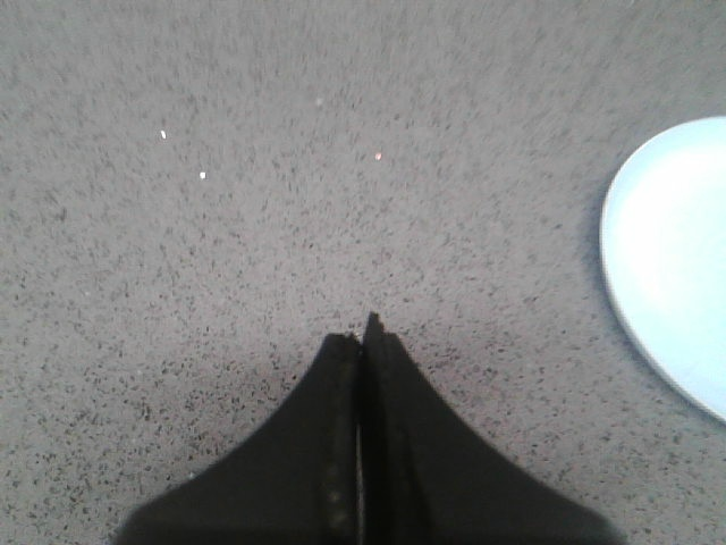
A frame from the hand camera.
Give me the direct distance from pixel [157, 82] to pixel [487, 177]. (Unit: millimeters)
213

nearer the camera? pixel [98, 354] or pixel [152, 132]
pixel [98, 354]

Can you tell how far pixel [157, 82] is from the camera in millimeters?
352

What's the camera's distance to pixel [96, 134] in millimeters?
332

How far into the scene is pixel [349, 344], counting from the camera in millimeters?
111

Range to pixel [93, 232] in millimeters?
303

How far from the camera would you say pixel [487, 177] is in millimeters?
324

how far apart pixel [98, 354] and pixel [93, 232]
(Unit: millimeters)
70

